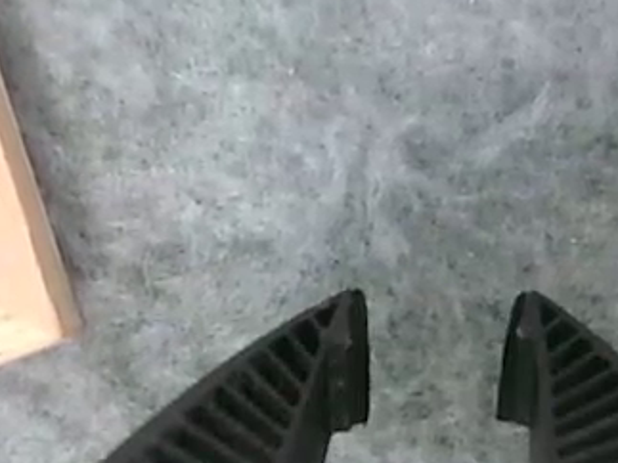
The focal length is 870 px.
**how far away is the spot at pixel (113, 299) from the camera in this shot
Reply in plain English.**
The distance from the camera to the spot at pixel (113, 299) is 156mm.

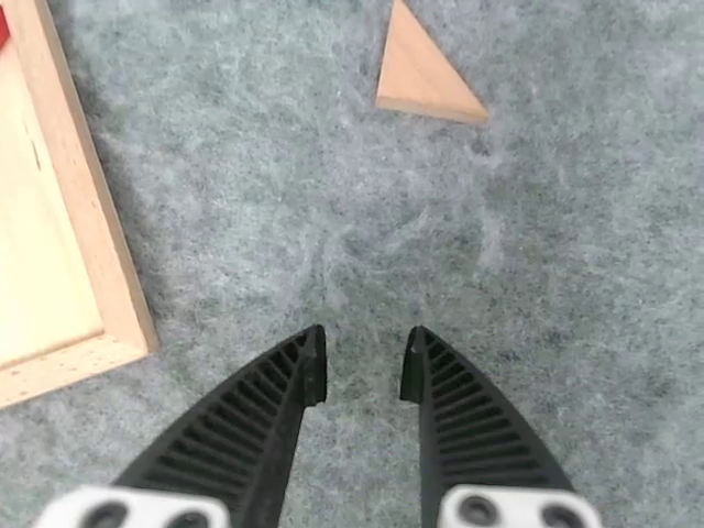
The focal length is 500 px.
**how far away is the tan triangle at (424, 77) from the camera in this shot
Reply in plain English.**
The distance from the camera to the tan triangle at (424, 77) is 152mm.

